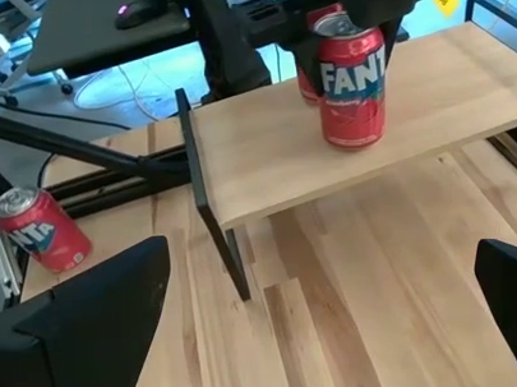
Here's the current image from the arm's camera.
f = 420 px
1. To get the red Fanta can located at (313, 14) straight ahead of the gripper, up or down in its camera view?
up
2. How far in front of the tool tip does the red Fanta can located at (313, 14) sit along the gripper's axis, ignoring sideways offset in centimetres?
28.4
